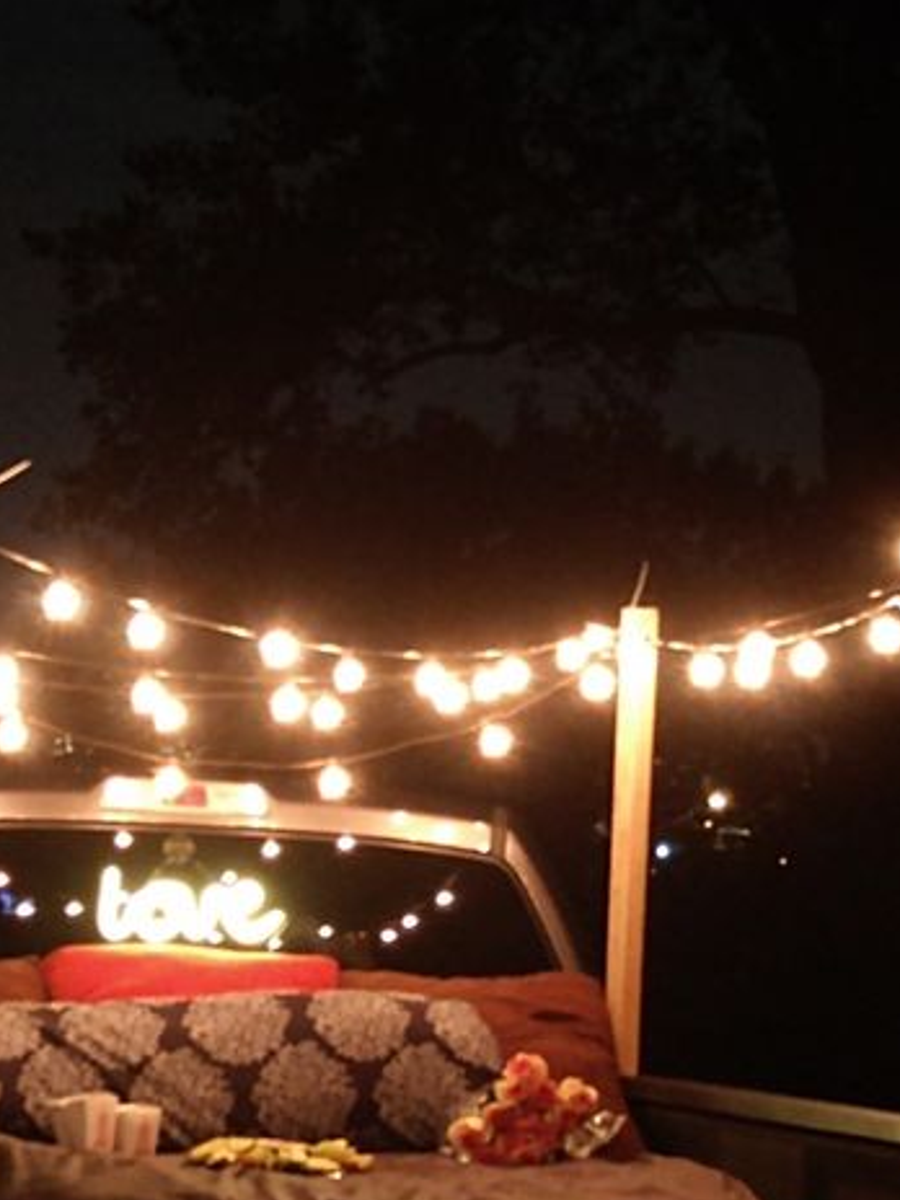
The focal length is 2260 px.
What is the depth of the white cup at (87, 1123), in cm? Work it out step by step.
Edges: (48, 1122), (117, 1122)
True size ≈ 17.5 cm
Size in pixels = 117 − 48 = 69 px
Depth = focal length × true size / size in pixels = 2260 × 17.5 / 69 = 573.2 cm
